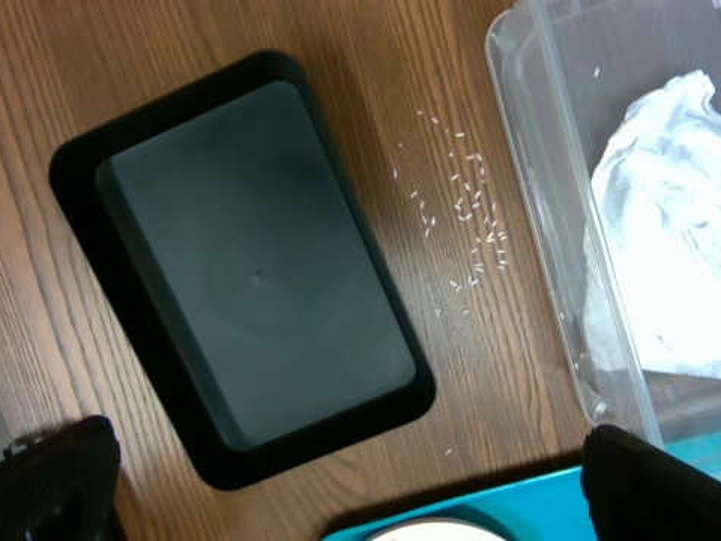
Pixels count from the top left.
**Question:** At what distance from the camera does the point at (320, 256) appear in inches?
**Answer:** 14.5 in

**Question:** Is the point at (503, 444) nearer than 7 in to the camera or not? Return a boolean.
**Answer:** False

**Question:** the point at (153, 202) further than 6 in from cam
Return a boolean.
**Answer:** True

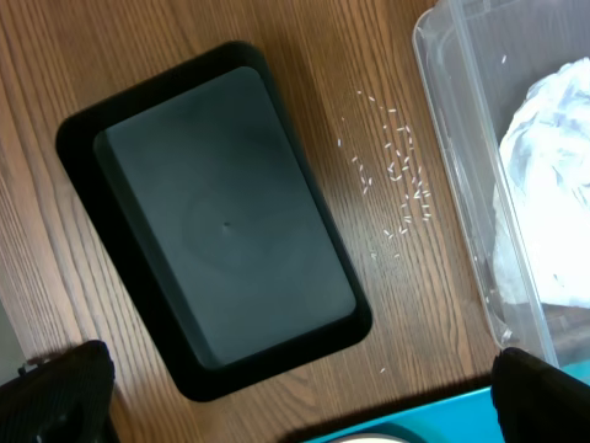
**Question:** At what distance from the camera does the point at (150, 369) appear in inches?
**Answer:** 15.7 in

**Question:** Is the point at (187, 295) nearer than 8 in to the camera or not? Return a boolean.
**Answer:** False

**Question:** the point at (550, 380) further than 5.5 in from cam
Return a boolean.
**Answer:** False

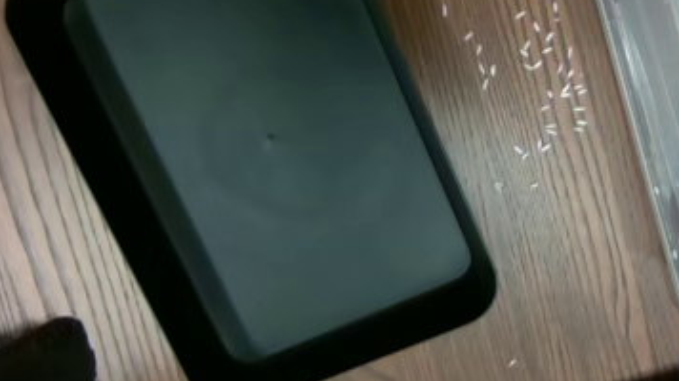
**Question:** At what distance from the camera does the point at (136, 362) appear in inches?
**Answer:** 16.7 in

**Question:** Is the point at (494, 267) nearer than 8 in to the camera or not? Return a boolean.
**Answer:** False

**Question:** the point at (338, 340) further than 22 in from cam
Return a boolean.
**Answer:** False

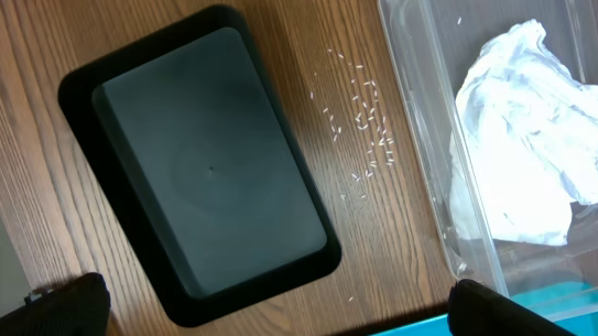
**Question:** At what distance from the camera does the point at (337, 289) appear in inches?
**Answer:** 15.5 in

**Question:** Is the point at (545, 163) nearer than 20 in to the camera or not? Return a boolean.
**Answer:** True

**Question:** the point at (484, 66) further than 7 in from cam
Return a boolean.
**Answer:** True

